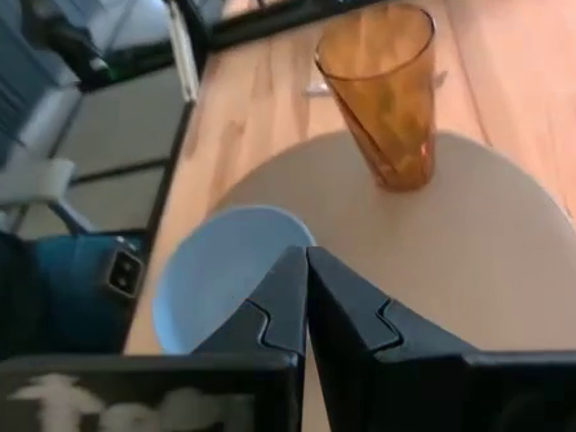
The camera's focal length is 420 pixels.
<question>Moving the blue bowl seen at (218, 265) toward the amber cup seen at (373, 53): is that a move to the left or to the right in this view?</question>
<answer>right</answer>
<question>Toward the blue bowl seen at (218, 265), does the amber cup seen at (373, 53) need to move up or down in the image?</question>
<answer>down</answer>
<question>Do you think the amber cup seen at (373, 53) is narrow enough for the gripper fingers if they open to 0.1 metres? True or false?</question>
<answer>True.</answer>
